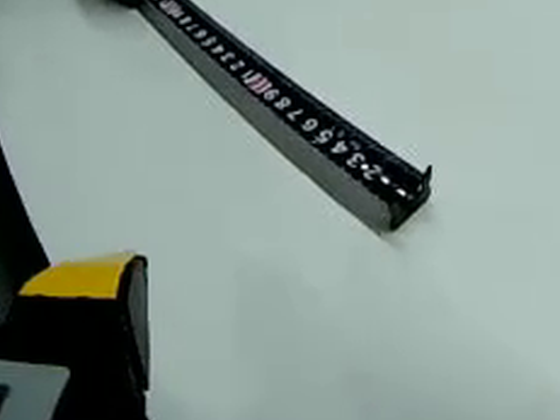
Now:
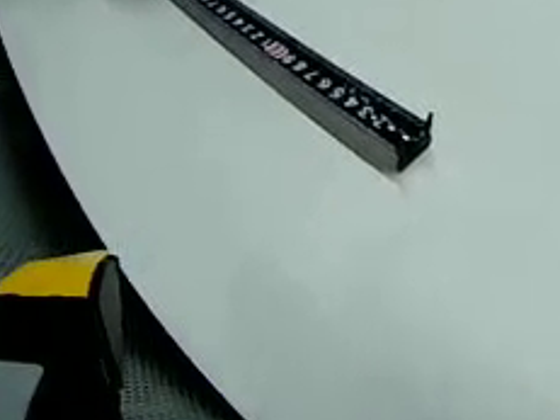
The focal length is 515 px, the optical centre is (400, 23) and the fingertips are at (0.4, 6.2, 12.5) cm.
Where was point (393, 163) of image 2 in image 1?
[385, 221]
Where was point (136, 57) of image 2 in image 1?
[112, 82]
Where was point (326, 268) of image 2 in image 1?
[316, 313]
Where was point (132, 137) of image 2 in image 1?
[98, 177]
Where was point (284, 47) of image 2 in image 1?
[267, 80]
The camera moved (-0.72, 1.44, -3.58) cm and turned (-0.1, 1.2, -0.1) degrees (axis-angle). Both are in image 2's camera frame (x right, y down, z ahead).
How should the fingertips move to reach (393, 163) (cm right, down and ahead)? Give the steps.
Match in image 1: (385, 221)
Lens distortion: too large to triangulate
Depth by eye ≈ 24.3 cm
Right of the camera ≈ -0.3 cm
Down from the camera ≈ 6.8 cm
From the fingertips = (right, down, depth) − fingertips = (-0.3, 6.8, 24.3) − (0.4, 6.2, 12.5) = (-0.7, 0.6, 11.8) cm
Between the fingers? no
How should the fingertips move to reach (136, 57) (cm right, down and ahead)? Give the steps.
Match in image 1: (112, 82)
Lens distortion: too large to triangulate
Depth by eye ≈ 30.1 cm
Right of the camera ≈ -17.0 cm
Down from the camera ≈ 2.2 cm
From the fingertips = (right, down, depth) − fingertips = (-17.0, 2.2, 30.1) − (0.4, 6.2, 12.5) = (-17.4, -4.0, 17.6) cm
Between the fingers? no
